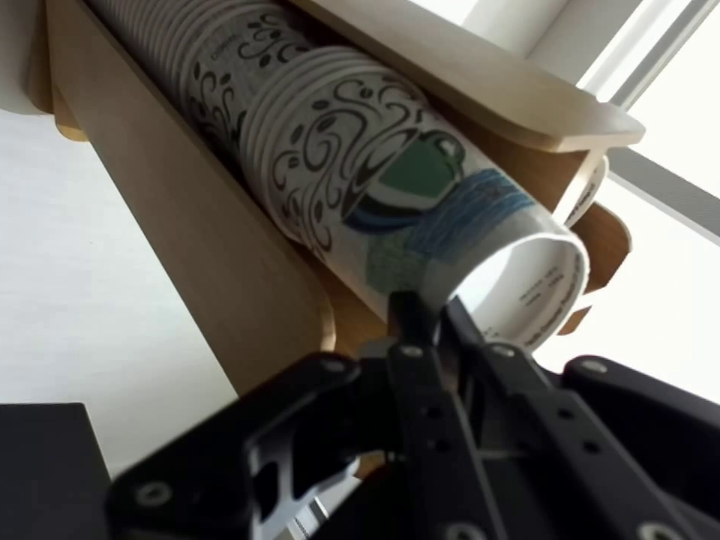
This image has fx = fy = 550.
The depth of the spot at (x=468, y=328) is 15 centimeters.
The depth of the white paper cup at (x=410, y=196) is 18 centimeters.
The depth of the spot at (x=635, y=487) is 8 centimeters.
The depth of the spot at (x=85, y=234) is 63 centimeters.
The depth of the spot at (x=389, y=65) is 22 centimeters.
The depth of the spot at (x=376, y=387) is 12 centimeters.
